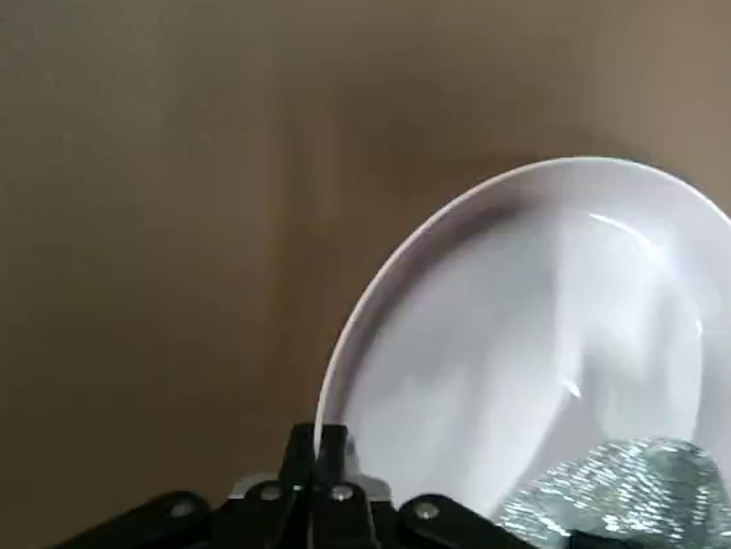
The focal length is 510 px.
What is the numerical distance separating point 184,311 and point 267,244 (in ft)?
0.104

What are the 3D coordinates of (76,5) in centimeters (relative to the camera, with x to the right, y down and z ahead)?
(-7.6, -7.1, 13.3)

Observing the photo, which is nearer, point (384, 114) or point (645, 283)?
point (384, 114)

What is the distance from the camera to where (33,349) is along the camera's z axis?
0.137 meters

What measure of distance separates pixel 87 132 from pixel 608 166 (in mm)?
155

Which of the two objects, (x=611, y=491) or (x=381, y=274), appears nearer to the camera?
(x=381, y=274)

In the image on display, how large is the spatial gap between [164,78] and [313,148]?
0.151 ft

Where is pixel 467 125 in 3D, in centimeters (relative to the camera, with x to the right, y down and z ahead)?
(3.3, -4.9, 17.1)

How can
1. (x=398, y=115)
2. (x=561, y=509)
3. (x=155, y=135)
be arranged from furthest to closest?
(x=561, y=509) → (x=398, y=115) → (x=155, y=135)

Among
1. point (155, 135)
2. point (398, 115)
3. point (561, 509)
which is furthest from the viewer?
point (561, 509)

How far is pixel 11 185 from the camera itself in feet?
0.433

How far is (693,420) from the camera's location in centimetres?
20.9

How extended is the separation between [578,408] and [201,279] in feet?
0.473

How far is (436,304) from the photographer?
0.171 m

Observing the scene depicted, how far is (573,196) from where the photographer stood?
0.172 meters

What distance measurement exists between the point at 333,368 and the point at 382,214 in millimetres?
51

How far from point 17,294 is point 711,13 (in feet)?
0.832

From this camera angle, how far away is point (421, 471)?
17.1cm

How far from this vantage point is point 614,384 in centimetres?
19.8

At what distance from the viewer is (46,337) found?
13.8cm

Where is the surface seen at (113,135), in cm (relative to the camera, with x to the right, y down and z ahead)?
(-6.9, -3.8, 13.9)

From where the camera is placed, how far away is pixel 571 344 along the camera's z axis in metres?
0.190
